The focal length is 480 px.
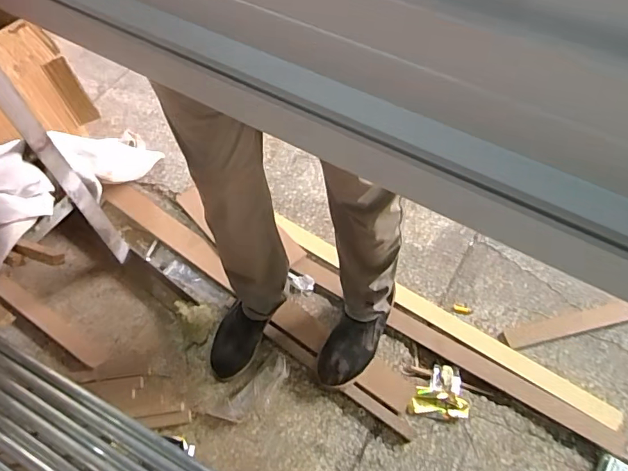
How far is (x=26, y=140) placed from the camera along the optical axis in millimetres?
797

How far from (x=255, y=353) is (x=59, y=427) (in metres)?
0.433

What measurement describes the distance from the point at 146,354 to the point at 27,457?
1.313 feet

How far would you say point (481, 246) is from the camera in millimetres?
1181

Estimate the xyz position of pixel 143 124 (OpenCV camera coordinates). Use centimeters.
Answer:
(-51.7, -33.8, 143.1)

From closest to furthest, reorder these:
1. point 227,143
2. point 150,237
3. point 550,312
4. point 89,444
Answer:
point 227,143
point 89,444
point 550,312
point 150,237

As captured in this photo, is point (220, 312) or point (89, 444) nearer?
point (89, 444)

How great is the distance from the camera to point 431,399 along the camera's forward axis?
39.29 inches

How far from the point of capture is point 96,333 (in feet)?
3.536

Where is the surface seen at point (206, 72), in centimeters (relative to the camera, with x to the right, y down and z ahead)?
(-4.3, -6.5, 19.1)

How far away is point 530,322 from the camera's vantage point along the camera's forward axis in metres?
1.085

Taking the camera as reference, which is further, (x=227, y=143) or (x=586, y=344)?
(x=586, y=344)

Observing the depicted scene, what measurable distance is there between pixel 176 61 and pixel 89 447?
0.666 m

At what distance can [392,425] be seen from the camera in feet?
3.187

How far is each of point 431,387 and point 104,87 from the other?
129.9 cm

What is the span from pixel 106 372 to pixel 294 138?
1.014 metres

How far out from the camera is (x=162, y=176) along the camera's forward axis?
1.317 metres

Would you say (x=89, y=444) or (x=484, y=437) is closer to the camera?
(x=89, y=444)

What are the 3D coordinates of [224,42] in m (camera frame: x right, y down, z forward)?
(-0.036, -0.077, 0.191)

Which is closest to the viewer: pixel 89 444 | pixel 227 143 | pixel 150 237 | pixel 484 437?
pixel 227 143

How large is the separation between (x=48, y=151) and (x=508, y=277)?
100.3 cm

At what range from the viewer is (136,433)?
68.9 centimetres

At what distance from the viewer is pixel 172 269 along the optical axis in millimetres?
1137
